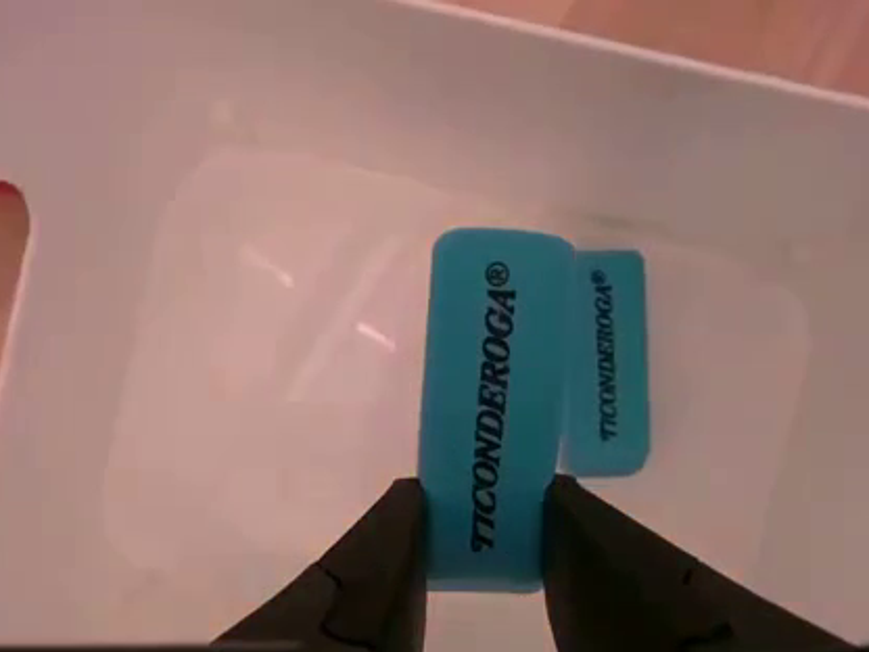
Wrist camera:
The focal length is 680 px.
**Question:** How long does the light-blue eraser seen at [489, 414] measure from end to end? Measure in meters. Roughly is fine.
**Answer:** 0.05 m

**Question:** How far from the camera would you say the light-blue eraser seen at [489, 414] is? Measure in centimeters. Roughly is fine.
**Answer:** 10 cm

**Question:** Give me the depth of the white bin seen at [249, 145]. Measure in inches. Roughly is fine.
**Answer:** 7 in

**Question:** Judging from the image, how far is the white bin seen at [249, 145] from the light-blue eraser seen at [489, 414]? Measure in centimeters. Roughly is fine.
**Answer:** 12 cm

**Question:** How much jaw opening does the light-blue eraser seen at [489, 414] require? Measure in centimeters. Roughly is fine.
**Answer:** 2 cm

